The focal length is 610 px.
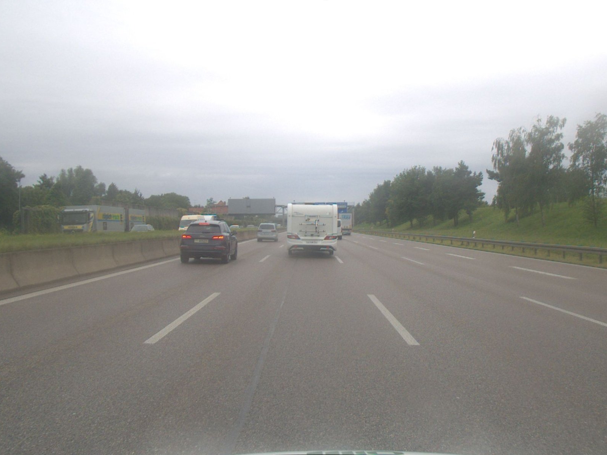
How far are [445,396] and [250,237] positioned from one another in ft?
201

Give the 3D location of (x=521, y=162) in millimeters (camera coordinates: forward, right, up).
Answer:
(65702, 23584, 6689)

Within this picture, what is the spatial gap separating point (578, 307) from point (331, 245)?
16733mm

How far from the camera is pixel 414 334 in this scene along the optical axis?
8.85m

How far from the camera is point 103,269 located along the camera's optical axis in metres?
19.1

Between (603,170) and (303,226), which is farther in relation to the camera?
(603,170)

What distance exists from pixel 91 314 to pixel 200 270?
34.5 feet

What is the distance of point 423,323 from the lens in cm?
974

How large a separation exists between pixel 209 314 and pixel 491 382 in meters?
5.75

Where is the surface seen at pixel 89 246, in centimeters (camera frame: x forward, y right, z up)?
(1879, -649, -54)

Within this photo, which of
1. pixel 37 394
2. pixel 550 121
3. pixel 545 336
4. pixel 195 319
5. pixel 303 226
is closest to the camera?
pixel 37 394

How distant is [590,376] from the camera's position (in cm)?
643

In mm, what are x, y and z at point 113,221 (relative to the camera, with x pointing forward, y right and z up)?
(58308, -17883, 550)

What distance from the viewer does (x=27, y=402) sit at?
5.32 meters

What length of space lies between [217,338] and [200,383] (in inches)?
92.2

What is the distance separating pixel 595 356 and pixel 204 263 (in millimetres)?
18458

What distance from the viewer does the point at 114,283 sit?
16.0 m

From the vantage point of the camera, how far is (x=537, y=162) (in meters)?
62.5

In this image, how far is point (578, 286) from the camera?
662 inches

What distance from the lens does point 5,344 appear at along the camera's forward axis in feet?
26.1

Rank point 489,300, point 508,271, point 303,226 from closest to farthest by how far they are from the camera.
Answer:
point 489,300 → point 508,271 → point 303,226

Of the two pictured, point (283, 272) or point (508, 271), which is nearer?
point (283, 272)

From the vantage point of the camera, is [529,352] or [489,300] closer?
[529,352]
